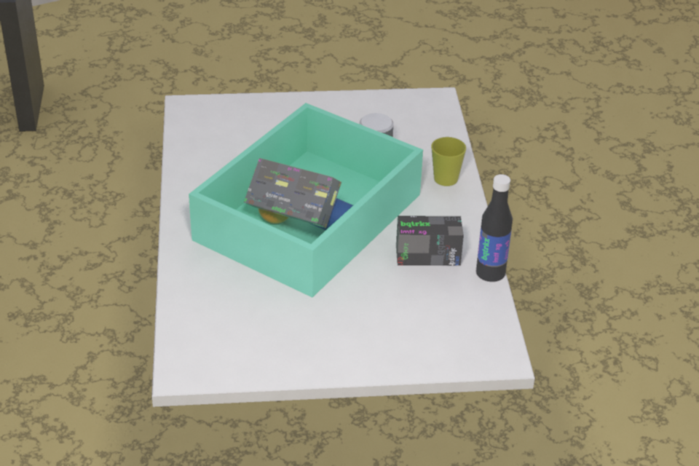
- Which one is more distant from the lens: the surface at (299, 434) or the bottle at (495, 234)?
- The surface at (299, 434)
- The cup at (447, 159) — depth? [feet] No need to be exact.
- Roughly 9 ft
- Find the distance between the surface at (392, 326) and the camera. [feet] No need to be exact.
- Roughly 8 ft
